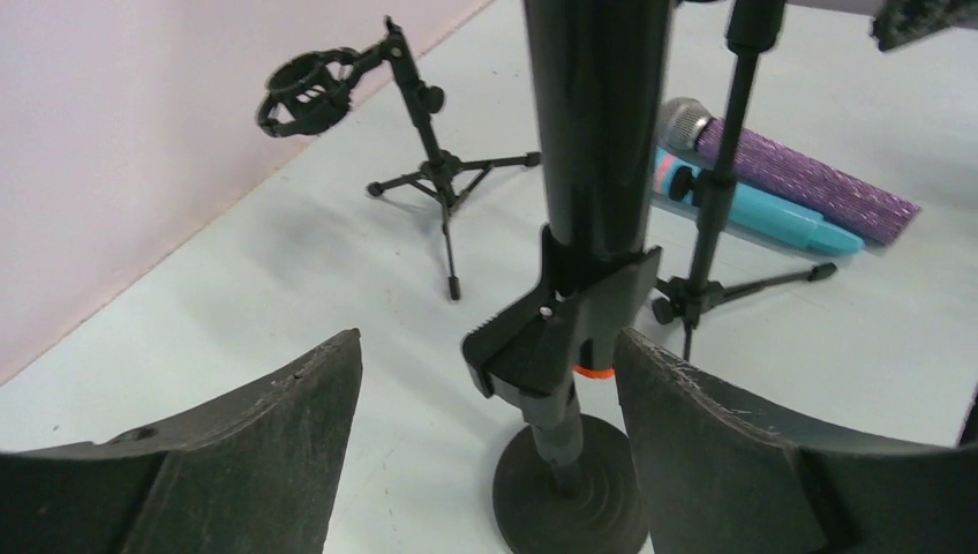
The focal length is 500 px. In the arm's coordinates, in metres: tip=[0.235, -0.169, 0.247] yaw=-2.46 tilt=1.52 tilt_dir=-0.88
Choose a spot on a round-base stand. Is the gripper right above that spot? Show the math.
Round-base stand: pixel (588, 519)
Where the gripper would land: (500, 370)
Offset right in the picture ~ 0.016 m
Offset up in the picture ~ -0.005 m
Picture right, in the arm's axes = (cos(yaw), sin(yaw)) = (cos(-2.46), sin(-2.46)) = (-0.777, -0.630)
Picture up, in the arm's axes = (-sin(yaw), cos(yaw)) = (0.630, -0.777)
Move = offset right * picture right + offset up * picture up = 0.016 * (-0.777, -0.630) + (-0.005) * (0.630, -0.777) = (-0.016, -0.006) m
Target = tip + move = (0.235, -0.169) + (-0.016, -0.006) = (0.219, -0.175) m
Distance to move = sqrt((-0.016)**2 + (-0.006)**2) = 0.017 m
Lined up (within 0.02 m)? 0.017 < 0.02, so yes
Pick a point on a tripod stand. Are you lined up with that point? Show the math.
Tripod stand: pixel (694, 294)
Where the gripper would land: (500, 370)
Offset right in the picture ~ 0.112 m
Offset up in the picture ~ 0.135 m
Picture right, in the arm's axes = (cos(yaw), sin(yaw)) = (cos(-2.46), sin(-2.46)) = (-0.777, -0.630)
Picture up, in the arm's axes = (-sin(yaw), cos(yaw)) = (0.630, -0.777)
Move = offset right * picture right + offset up * picture up = 0.112 * (-0.777, -0.630) + 0.135 * (0.630, -0.777) = (-0.002, -0.175) m
Target = tip + move = (0.235, -0.169) + (-0.002, -0.175) = (0.233, -0.344) m
Distance to move = sqrt((-0.002)**2 + (-0.175)**2) = 0.175 m
Lined up (within 0.02 m)? 0.175 >= 0.02, so no
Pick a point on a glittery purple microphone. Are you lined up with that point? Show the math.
Glittery purple microphone: pixel (867, 210)
Where the gripper would land: (500, 370)
Offset right in the picture ~ 0.269 m
Offset up in the picture ~ 0.209 m
Picture right, in the arm's axes = (cos(yaw), sin(yaw)) = (cos(-2.46), sin(-2.46)) = (-0.777, -0.630)
Picture up, in the arm's axes = (-sin(yaw), cos(yaw)) = (0.630, -0.777)
Move = offset right * picture right + offset up * picture up = 0.269 * (-0.777, -0.630) + 0.209 * (0.630, -0.777) = (-0.077, -0.332) m
Target = tip + move = (0.235, -0.169) + (-0.077, -0.332) = (0.158, -0.501) m
Distance to move = sqrt((-0.077)**2 + (-0.332)**2) = 0.341 m
Lined up (within 0.02 m)? 0.341 >= 0.02, so no
